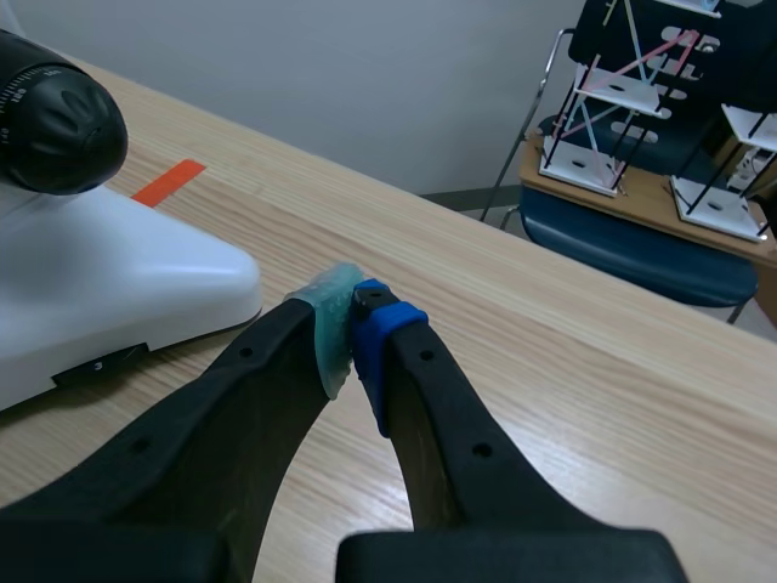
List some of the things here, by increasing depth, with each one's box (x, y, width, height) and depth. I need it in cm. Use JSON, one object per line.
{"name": "white microscope", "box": [0, 30, 261, 379], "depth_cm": 22.4}
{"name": "wooden board", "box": [0, 66, 777, 517], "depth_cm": 28.4}
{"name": "orange tape strip", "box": [131, 159, 75, 49], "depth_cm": 37.1}
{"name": "blue chair", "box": [481, 29, 277, 295], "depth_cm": 84.5}
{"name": "white tiered rack", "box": [539, 0, 181, 197], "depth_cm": 87.9}
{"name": "white tiered rack", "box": [671, 104, 106, 138], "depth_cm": 91.3}
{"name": "wooden board", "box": [520, 136, 257, 131], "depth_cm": 92.8}

